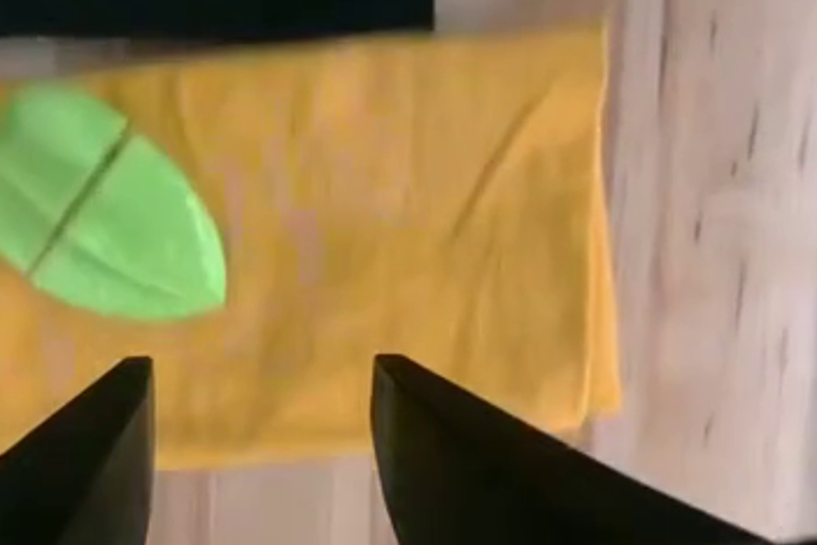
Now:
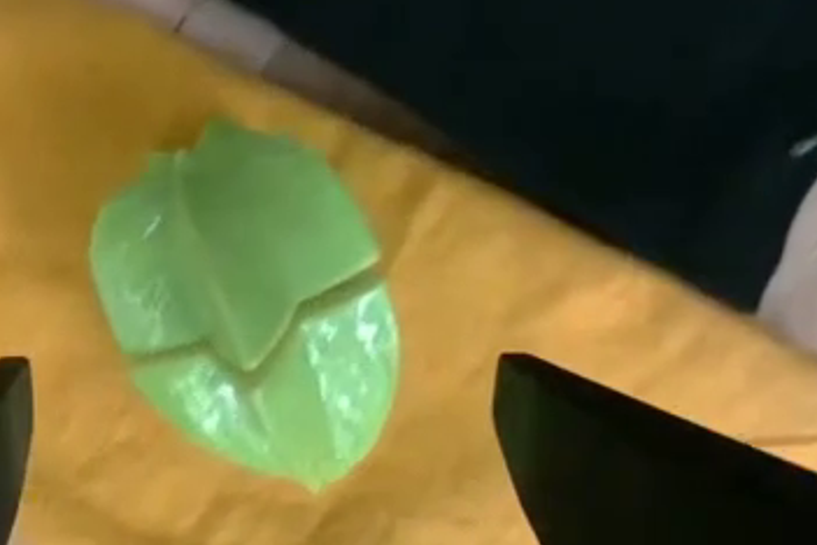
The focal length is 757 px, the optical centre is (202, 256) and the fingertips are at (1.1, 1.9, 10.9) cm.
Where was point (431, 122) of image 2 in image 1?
[165, 36]
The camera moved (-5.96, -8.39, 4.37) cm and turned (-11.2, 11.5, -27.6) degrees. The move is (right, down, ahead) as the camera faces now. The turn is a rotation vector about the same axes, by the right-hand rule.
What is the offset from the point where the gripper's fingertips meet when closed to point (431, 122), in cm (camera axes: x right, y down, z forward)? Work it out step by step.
Match in image 1: (165, 36)
Lens distortion: small
Without the rotation = (165, 36) rotated by (11.2, -11.5, 27.6) degrees = (162, -165)
Parallax in y = -165 - 122 = -287 px
Pixels from centre = -165 - 256 = -421 px
Depth = (focal length * move down - pixels from centre * move ahead) / parallax = (757 * (-8.39) - (-421) * 4.37) / (-287) = (-6351.23 - (-1839.77)) / (-287) = -4511.46 / (-287) = 15.7 cm
Right of the camera = (x - centre x) * depth / focal length = (431 - 202) * 15.7 / 757 = 4.7 cm
Down from the camera = (y - centre y) * depth / focal length = (122 - 256) * 15.7 / 757 = -2.8 cm
From the fingertips = (right, down, depth) - fingertips = (4.7, -2.8, 15.7) - (1.1, 1.9, 10.9) = (3.6, -4.7, 4.8) cm
Between the fingers? no
